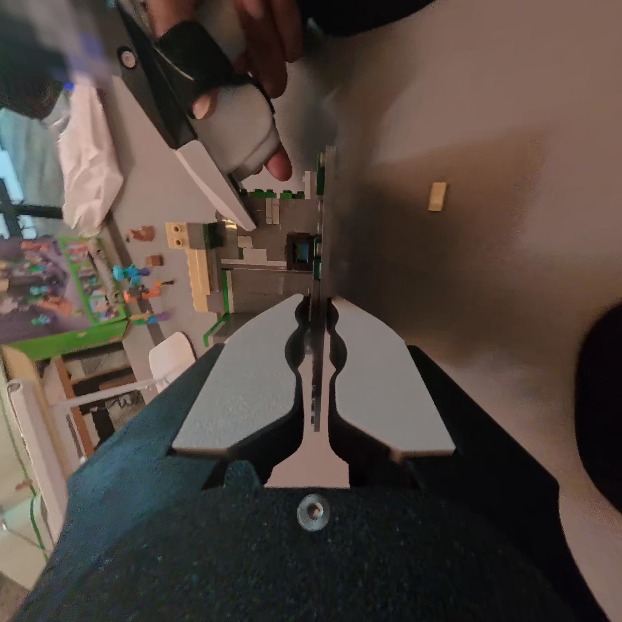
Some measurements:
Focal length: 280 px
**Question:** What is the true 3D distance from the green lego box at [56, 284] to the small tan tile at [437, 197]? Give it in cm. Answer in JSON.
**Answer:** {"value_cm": 60.8}

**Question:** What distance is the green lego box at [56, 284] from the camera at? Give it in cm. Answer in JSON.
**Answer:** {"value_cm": 49.9}

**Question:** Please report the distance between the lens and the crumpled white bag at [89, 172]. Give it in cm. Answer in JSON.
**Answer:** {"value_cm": 44.7}

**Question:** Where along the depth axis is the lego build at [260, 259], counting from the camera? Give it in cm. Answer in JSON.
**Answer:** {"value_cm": 19.8}

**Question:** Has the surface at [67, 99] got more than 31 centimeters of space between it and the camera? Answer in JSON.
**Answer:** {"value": true}

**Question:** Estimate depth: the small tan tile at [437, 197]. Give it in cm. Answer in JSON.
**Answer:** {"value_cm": 17.1}

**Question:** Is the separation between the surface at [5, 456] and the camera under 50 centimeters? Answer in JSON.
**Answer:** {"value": true}

